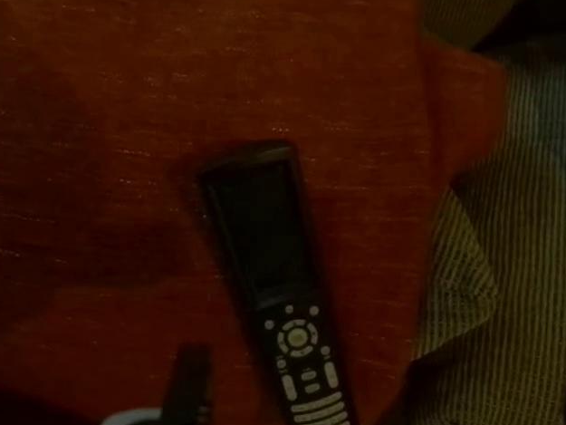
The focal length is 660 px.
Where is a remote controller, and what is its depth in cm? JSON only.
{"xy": [279, 286], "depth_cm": 41.2}
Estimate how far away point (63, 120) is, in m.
0.452
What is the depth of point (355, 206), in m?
0.434
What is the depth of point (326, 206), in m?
0.434
